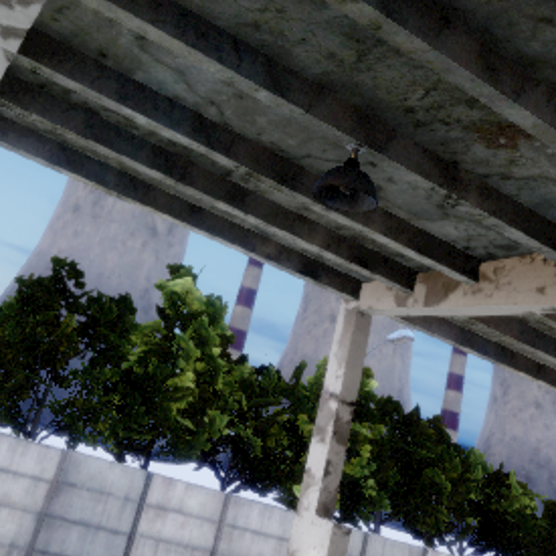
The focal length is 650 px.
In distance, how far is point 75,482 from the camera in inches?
800

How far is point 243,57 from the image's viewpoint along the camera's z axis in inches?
189

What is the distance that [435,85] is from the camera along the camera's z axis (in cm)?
495

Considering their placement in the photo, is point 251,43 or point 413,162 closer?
point 251,43

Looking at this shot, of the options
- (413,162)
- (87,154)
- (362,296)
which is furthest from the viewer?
(362,296)

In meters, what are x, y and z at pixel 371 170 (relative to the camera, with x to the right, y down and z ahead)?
(0.89, -1.11, 6.44)

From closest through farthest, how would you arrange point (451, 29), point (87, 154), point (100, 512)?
point (451, 29) < point (87, 154) < point (100, 512)

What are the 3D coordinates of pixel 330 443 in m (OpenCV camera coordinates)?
(0.63, 2.09, 9.15)

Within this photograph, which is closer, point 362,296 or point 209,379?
point 362,296

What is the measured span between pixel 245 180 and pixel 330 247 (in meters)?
1.46

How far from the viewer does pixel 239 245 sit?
8.53 metres

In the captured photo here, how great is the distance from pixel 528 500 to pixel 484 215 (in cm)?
3453

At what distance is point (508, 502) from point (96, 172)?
33558 millimetres

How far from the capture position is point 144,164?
6.71m

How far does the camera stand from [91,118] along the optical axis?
21.0 ft

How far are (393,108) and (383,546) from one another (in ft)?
79.3

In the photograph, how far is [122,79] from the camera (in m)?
5.56

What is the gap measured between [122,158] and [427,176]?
122 inches

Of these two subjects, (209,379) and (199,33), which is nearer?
(199,33)

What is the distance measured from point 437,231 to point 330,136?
2.55 meters

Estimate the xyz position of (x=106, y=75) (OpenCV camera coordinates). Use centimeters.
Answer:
(-156, -184, 548)

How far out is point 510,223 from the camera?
251 inches

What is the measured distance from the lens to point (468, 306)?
797 cm
